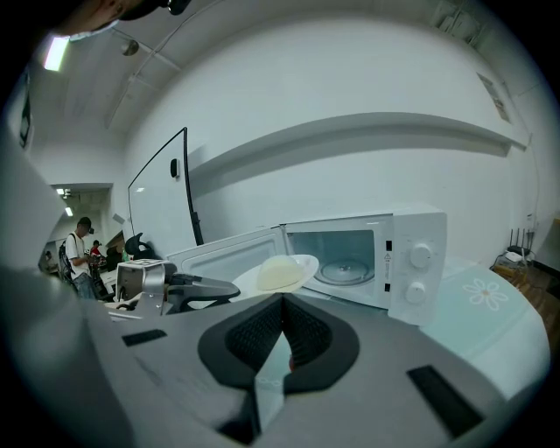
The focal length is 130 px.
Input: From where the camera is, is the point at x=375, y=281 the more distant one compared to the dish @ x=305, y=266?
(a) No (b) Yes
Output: b
